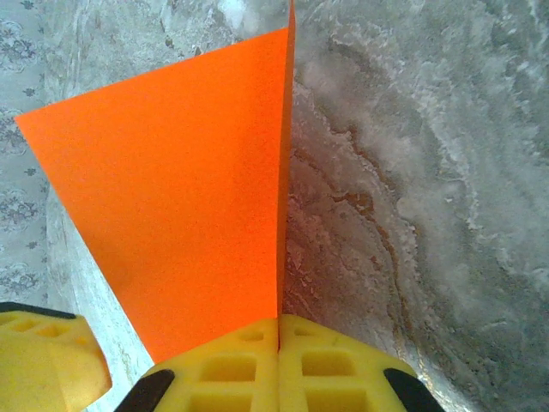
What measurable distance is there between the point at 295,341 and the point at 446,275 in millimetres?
43

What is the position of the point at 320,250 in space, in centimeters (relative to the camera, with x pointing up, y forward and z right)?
(-1.5, 11.6, 1.5)

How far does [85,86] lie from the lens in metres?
0.311

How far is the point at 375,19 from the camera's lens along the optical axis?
3.79 inches

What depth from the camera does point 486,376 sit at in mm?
80

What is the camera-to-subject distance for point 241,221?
0.387 feet

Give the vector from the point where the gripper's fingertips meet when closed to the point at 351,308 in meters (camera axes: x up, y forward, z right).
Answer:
(0.003, 0.014, 0.023)

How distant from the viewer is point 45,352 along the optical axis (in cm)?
12.1

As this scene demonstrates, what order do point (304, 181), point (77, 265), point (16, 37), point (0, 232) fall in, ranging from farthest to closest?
point (0, 232) > point (16, 37) > point (77, 265) > point (304, 181)

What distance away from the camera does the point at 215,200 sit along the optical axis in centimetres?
11.8

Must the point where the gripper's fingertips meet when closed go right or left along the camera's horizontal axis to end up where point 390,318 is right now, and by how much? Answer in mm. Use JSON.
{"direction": "right", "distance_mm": 33}

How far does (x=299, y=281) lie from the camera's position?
12.3cm

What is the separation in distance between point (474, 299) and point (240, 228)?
7.3cm

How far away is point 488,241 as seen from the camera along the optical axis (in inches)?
3.08

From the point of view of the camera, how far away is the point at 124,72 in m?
0.237

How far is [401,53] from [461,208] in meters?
0.045

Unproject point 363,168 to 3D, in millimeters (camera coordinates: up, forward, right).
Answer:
(11, 102, 27)

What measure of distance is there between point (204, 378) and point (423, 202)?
68mm

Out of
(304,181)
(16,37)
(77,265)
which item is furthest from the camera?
(16,37)

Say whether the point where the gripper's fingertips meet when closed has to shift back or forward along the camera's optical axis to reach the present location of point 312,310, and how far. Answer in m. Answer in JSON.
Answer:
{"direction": "forward", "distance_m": 0.026}

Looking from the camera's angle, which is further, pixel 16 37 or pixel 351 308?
pixel 16 37

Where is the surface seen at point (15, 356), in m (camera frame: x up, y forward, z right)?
(-0.055, 0.122, -0.096)

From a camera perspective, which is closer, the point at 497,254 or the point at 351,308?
the point at 497,254

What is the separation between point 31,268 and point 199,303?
20.75 inches

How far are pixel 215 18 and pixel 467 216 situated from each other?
5.40 inches

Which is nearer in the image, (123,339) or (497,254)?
(497,254)

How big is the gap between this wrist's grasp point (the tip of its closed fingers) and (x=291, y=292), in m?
0.034
